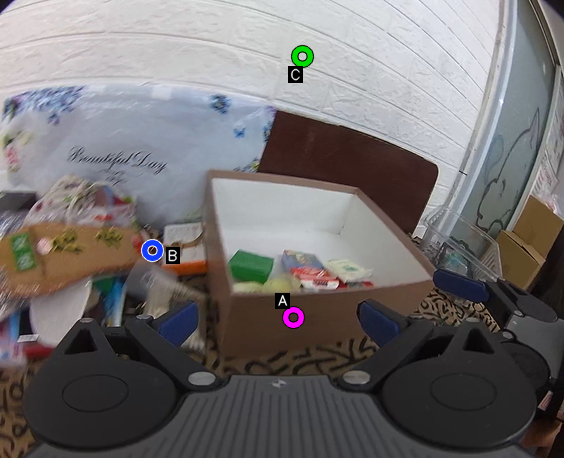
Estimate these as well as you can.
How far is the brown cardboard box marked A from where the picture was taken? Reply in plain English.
The distance from the camera to the brown cardboard box marked A is 25.7 centimetres.
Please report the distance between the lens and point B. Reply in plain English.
In camera coordinates, point B has a depth of 35.1 centimetres.
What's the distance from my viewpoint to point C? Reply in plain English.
From the viewpoint of this photo, point C is 37.8 centimetres away.
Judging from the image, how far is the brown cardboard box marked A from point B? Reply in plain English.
Measured point to point, the brown cardboard box marked A and point B are 22.8 centimetres apart.
